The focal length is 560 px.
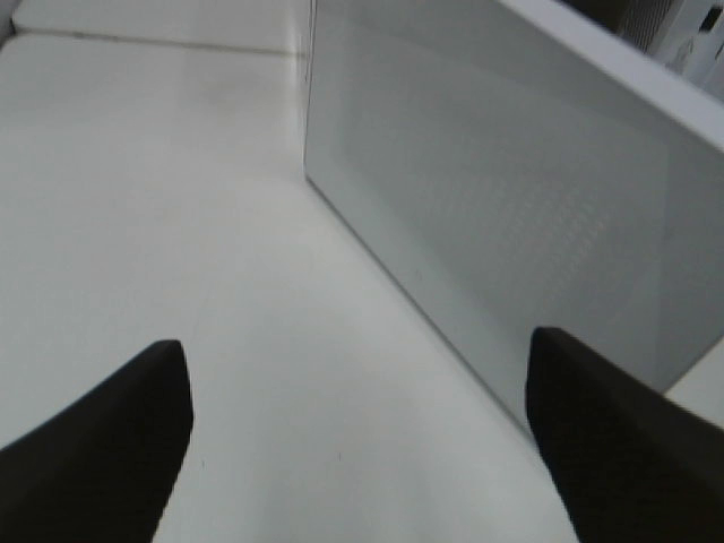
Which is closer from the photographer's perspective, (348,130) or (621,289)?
(621,289)

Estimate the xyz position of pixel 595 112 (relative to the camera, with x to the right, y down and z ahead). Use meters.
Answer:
(0.109, -0.062, 0.259)

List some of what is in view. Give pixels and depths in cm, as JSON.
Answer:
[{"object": "door", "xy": [509, 204], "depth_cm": 32.5}]

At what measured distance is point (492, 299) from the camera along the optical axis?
36.9 centimetres

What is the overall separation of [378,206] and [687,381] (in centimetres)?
28.0

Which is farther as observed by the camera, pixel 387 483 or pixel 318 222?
pixel 318 222

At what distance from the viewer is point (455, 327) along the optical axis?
42.2cm

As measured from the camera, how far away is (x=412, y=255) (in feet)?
1.436

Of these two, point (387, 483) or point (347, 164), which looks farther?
point (347, 164)

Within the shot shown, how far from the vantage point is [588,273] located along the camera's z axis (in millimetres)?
293

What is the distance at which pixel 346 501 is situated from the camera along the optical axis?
35.9cm

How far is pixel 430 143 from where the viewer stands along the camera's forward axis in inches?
14.52

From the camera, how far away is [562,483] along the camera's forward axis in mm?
105

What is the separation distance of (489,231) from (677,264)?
4.58 inches

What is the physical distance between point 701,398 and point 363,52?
36.7 cm

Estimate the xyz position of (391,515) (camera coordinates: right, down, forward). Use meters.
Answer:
(0.020, 0.170, 0.356)

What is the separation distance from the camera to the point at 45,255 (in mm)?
468

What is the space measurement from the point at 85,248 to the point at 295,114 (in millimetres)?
267
